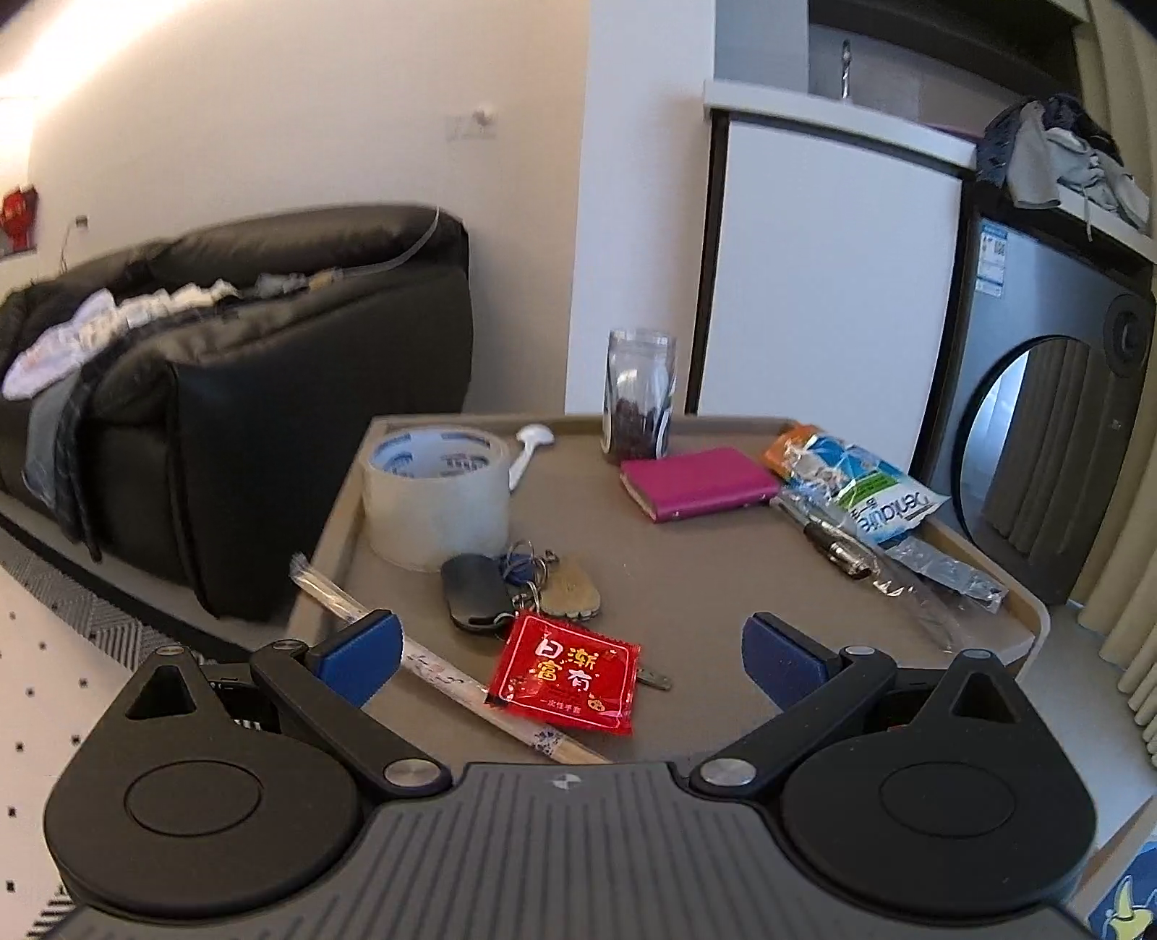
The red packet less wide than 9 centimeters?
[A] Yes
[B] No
[A] Yes
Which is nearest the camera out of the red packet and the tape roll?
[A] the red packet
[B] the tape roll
[A] the red packet
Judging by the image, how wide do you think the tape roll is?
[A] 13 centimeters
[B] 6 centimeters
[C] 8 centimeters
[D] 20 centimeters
[C] 8 centimeters
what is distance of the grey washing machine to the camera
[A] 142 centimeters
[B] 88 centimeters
[B] 88 centimeters
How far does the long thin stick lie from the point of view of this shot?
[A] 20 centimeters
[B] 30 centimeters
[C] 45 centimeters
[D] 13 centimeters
[A] 20 centimeters
